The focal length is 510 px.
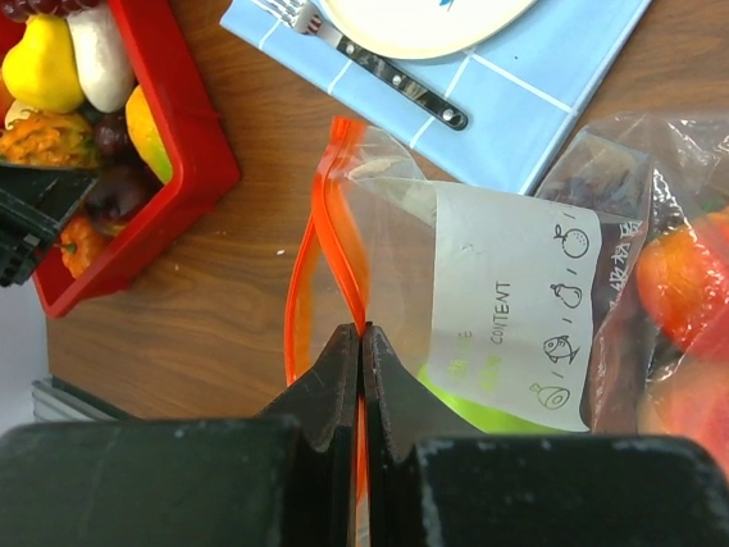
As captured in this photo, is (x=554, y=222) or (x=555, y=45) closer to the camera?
(x=554, y=222)

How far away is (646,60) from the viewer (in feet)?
0.88

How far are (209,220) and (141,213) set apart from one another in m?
0.08

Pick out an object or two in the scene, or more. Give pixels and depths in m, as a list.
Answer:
- zipper (332, 201): 0.146 m

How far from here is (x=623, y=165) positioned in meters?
0.27

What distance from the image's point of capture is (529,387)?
184mm

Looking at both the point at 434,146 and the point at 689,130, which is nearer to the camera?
the point at 689,130

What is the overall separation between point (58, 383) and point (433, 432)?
0.80m

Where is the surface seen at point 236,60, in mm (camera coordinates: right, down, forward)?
(-113, -188, 442)

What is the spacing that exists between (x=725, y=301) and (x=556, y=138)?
0.414 ft

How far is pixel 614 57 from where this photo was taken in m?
0.27

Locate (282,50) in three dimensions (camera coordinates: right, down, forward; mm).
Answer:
(-66, -178, 400)

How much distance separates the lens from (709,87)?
25.5 cm

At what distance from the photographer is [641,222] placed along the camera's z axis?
9.81 inches

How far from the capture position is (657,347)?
9.55 inches

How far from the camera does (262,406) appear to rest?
47.5 cm

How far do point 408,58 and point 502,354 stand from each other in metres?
0.23

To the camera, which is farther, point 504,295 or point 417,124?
point 417,124
